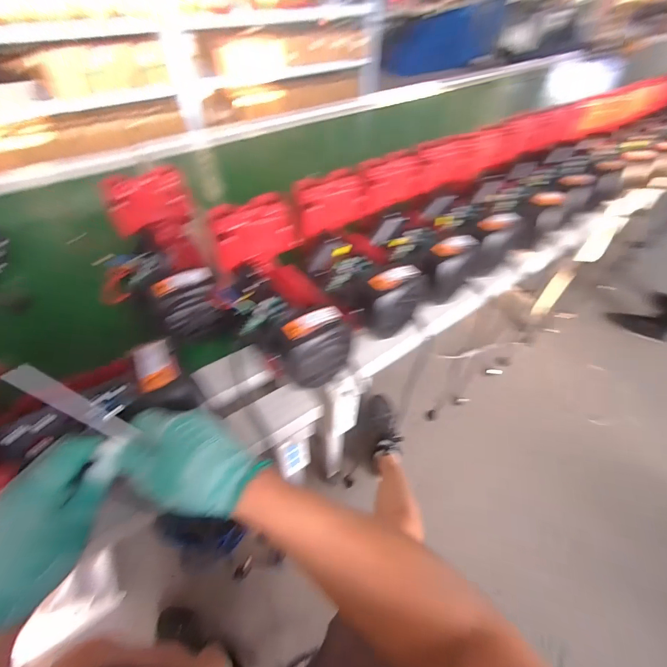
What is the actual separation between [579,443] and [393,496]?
76.1 centimetres

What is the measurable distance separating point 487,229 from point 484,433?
87.8 cm

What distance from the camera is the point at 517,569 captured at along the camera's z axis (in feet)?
3.557

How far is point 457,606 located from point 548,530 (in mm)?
1117

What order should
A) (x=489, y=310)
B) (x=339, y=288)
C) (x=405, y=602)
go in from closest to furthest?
1. (x=405, y=602)
2. (x=339, y=288)
3. (x=489, y=310)

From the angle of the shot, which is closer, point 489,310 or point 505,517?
point 505,517

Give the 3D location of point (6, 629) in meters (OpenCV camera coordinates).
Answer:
(-0.250, 0.227, 0.253)

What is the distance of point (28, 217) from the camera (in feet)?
3.593

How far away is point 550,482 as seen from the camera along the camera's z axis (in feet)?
3.724

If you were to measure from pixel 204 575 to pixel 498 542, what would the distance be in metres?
0.955

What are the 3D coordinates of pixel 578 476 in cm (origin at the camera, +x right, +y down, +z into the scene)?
(83.1, 48.4, 111.9)

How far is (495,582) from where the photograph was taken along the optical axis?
1098mm

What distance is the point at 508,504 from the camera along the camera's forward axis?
1159 mm

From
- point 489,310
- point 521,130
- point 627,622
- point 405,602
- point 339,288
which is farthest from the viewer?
point 489,310

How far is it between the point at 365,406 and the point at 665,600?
1008 mm

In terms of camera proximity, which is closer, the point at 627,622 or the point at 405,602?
the point at 405,602

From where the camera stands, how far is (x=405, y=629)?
0.264 metres

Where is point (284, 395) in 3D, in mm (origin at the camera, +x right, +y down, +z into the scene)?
(-75, 96, 507)

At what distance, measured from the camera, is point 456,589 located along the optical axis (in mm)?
277

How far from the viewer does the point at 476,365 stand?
1.193 m

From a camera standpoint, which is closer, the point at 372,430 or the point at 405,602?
the point at 405,602

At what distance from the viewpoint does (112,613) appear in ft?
2.887

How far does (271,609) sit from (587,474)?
1.094 m
